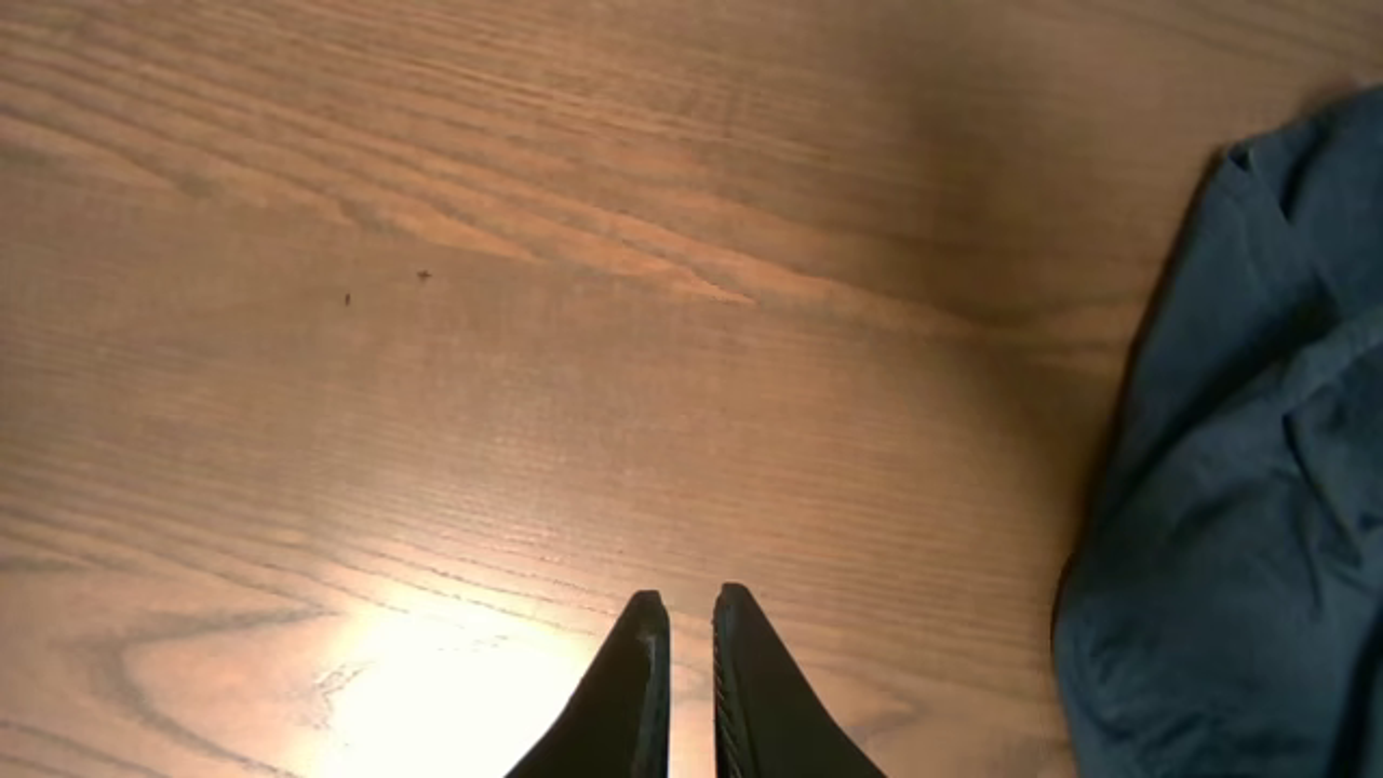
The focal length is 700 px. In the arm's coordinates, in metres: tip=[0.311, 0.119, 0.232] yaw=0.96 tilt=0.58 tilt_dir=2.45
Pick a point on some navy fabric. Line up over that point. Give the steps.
Navy fabric: pixel (1217, 636)
Spot straight below the gripper: (660, 535)
Error right in the picture ≈ 0.261 m
Error up in the picture ≈ -0.045 m
Picture right, in the arm's axes = (cos(yaw), sin(yaw)) = (cos(0.96), sin(0.96)) = (0.574, 0.819)
Picture up, in the arm's axes = (-sin(yaw), cos(yaw)) = (-0.819, 0.574)
Move = error right × picture right + error up × picture up = 0.261 × (0.574, 0.819) + (-0.045) × (-0.819, 0.574) = (0.187, 0.188) m
New position = tip + move = (0.311, 0.119) + (0.187, 0.188) = (0.498, 0.307) m
Length of the move = √(0.187² + 0.188²) = 0.265 m
Lined up already (within 0.02 m)? 0.265 ≥ 0.02, so no
